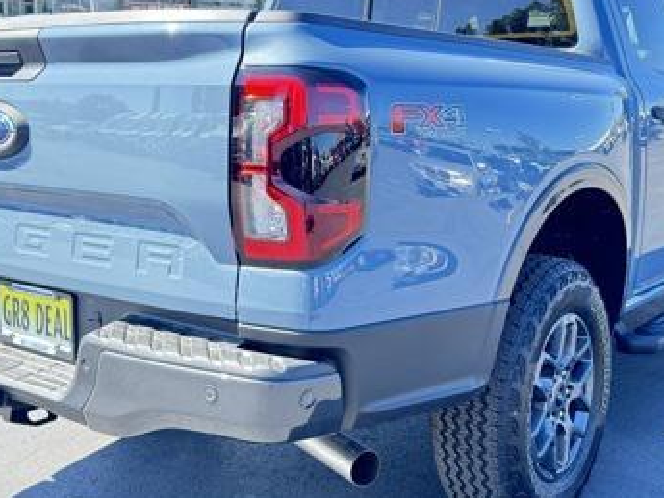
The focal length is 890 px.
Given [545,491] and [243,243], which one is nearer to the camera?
[243,243]

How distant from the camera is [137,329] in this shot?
2.29 meters

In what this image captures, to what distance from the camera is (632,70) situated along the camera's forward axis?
353 cm

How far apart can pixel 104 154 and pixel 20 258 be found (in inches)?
19.8

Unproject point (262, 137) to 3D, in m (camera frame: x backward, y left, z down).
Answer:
(-2.07, 0.16, -0.26)

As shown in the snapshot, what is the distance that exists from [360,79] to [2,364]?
4.49 feet

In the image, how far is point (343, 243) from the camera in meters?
2.12

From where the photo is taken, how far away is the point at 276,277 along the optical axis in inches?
82.8

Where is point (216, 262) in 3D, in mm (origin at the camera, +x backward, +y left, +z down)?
(-2187, 282, 32)

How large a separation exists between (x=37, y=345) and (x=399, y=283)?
113 centimetres

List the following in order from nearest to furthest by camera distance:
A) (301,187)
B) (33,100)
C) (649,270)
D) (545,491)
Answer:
(301,187), (33,100), (545,491), (649,270)

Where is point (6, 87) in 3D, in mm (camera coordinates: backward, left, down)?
(-2560, 934, -465)

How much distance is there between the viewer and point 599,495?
3.30 meters

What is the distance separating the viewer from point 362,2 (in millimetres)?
4176

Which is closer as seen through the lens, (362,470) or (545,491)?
(362,470)

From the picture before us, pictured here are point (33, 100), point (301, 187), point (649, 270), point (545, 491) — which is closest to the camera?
point (301, 187)

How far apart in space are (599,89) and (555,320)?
88 cm

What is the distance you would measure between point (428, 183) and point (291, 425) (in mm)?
698

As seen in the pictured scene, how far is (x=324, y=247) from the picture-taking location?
210 centimetres

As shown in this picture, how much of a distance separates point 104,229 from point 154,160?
0.30 metres

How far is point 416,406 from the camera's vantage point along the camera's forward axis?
238cm

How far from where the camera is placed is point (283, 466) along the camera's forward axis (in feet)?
11.6

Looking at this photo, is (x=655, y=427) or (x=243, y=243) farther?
(x=655, y=427)
